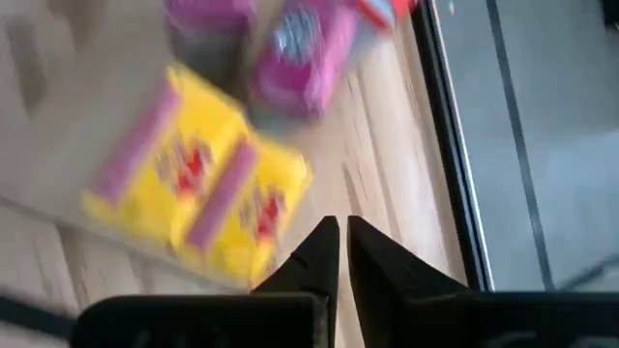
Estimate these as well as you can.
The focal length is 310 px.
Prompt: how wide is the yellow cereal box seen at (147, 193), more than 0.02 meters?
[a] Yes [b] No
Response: a

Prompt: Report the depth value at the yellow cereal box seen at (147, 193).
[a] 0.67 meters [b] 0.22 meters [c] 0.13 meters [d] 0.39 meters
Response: c

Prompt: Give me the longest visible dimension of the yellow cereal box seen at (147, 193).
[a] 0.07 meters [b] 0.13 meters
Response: a

